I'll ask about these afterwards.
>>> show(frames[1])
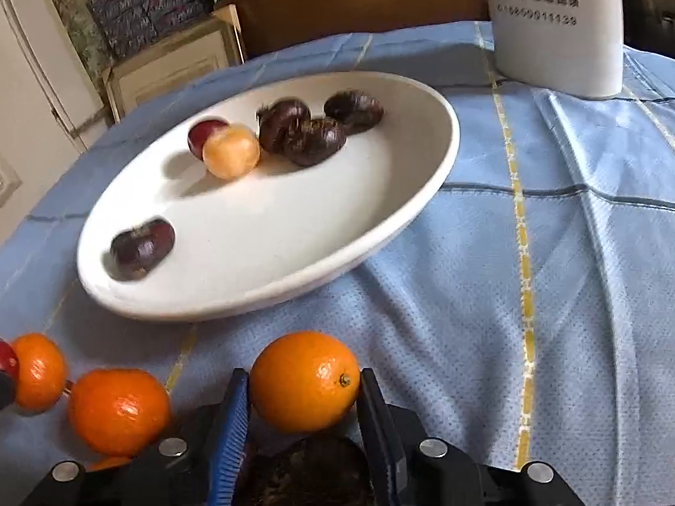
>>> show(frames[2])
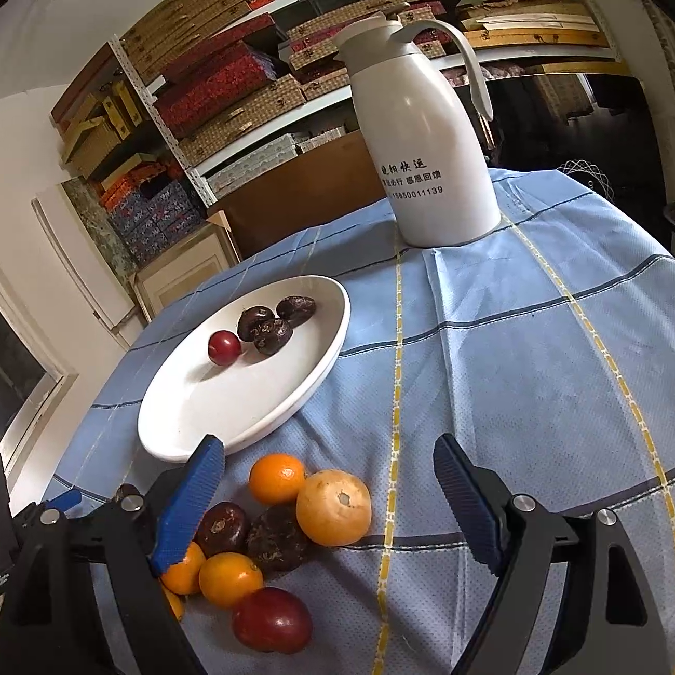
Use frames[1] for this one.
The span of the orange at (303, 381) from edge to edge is 3 cm.
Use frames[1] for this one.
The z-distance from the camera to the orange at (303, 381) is 11 cm.
